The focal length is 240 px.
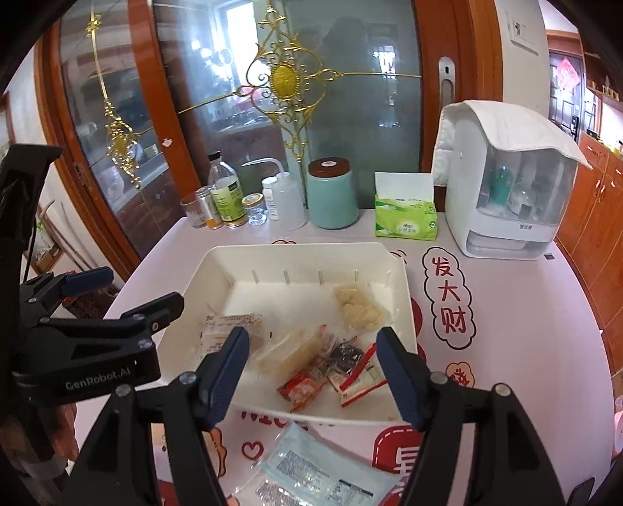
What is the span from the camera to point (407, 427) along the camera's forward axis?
0.228 metres

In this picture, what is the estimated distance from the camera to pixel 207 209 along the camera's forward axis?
1.835ft

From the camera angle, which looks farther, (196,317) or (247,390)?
(196,317)

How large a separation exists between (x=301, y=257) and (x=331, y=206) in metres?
0.161

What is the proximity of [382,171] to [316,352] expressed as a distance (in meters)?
0.451

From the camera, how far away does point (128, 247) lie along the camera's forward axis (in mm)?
946

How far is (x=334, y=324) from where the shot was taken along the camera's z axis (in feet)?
1.154

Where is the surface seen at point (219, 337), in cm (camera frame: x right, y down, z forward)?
(-13.1, 9.8, 30.8)

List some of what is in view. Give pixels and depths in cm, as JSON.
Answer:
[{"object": "white tray", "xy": [403, 280], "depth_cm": 29.5}, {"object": "dark red-striped packet", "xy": [345, 356], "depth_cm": 28.2}, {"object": "blue-white packet", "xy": [308, 471], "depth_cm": 18.6}]

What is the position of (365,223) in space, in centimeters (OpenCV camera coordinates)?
(11.9, -10.0, 52.2)

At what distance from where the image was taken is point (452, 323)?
1.042ft

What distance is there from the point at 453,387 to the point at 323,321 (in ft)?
0.967

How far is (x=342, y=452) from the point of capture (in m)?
0.220

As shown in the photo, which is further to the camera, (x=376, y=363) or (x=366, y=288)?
(x=366, y=288)

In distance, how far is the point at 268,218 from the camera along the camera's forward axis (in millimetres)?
587

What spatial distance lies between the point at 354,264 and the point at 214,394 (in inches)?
12.57

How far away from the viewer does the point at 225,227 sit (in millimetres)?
595

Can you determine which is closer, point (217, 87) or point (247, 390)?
point (247, 390)
